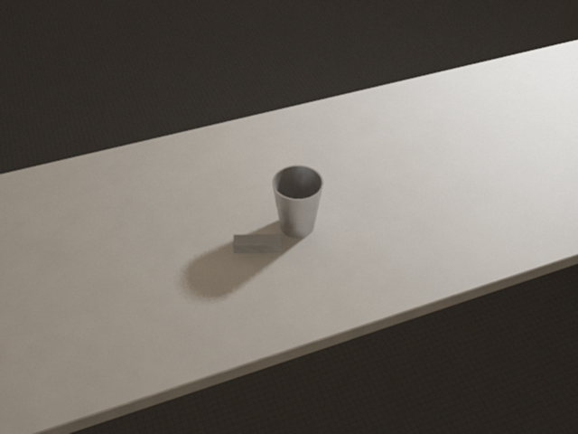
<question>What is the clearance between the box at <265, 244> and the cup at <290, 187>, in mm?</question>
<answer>~15 mm</answer>
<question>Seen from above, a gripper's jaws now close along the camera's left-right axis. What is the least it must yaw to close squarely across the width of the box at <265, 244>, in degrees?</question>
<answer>~89 degrees</answer>
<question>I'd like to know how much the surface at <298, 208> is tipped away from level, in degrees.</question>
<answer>~83 degrees</answer>
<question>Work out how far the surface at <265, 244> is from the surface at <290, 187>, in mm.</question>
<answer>~114 mm</answer>
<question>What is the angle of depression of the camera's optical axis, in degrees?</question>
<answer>~46 degrees</answer>
